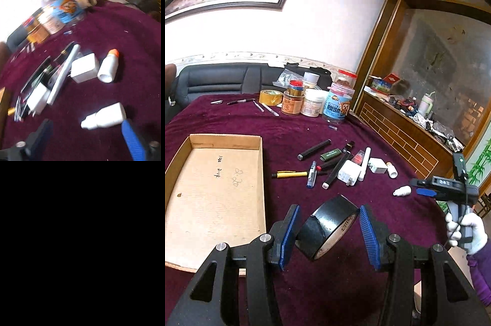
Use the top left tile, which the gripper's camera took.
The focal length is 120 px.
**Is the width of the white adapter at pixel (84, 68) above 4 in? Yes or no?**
No.

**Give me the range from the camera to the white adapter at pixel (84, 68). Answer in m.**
Approx. 0.213 m.

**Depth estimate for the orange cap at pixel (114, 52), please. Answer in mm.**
Approx. 205 mm.

